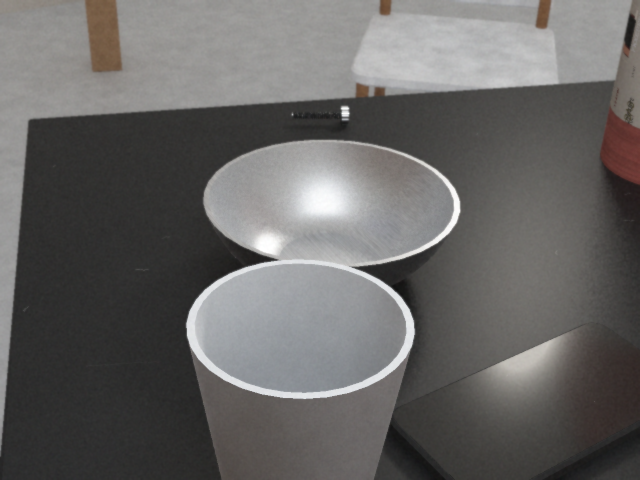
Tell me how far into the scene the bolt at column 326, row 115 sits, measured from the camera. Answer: 28.1 in.
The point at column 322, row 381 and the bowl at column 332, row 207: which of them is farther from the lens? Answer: The bowl at column 332, row 207.
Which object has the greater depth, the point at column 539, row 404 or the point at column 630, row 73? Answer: The point at column 630, row 73.
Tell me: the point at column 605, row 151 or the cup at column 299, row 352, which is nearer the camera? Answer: The cup at column 299, row 352.
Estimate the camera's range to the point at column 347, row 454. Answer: 13.5 in.
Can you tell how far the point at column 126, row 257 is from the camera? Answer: 21.8 in.
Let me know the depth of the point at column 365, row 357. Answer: 15.3 in.
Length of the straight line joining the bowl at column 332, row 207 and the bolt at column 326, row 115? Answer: 5.8 in.
